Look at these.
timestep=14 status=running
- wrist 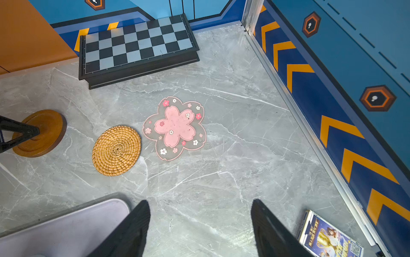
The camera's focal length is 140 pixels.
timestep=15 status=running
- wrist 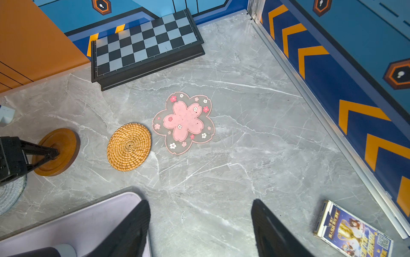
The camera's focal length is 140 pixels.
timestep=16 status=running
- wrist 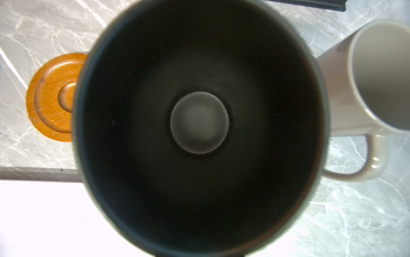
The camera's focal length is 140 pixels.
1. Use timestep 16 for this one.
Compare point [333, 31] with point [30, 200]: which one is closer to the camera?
point [30, 200]
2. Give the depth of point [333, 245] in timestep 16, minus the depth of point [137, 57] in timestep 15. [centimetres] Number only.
-19.8
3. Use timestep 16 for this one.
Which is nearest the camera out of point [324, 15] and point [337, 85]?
point [337, 85]
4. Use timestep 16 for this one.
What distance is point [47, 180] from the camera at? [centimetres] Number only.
17.8
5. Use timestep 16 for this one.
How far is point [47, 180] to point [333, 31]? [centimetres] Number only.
46.9
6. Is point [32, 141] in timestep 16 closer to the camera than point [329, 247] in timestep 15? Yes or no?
yes
